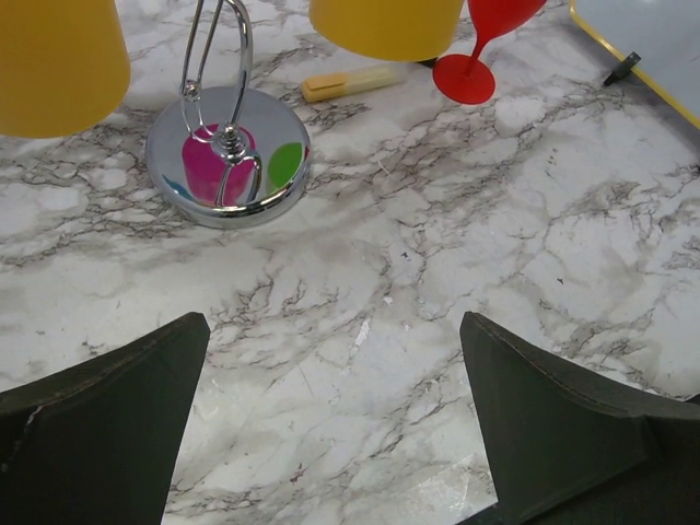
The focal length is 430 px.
(1) which one closer to camera, the cream pen @ 350,79 or the marble @ 334,323?
Solution: Going with the marble.
(2) how far apart the cream pen @ 350,79 and the marble @ 334,323
Use inches.
Solution: That's roughly 10.1 in.
(3) With the spot at 440,470 as zero, what's the depth of the spot at 513,130 in inches?
Solution: By about 5.7 in.
(4) How much distance lies between the spot at 573,205 and the spot at 513,130, point to point in inches?
Solution: I get 4.1 in.
(5) Tell me the distance between the camera and the spot at 44,226. Use inches.
Solution: That's 13.7 in.
